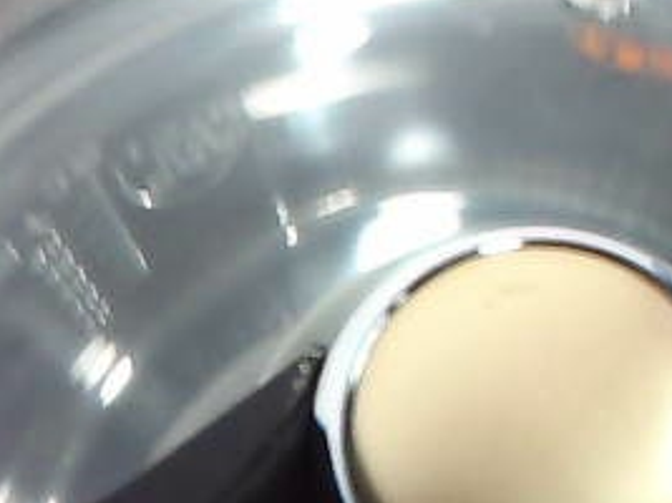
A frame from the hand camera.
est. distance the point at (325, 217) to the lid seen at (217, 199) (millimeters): 21
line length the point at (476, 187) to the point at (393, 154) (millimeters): 18
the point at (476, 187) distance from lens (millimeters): 225
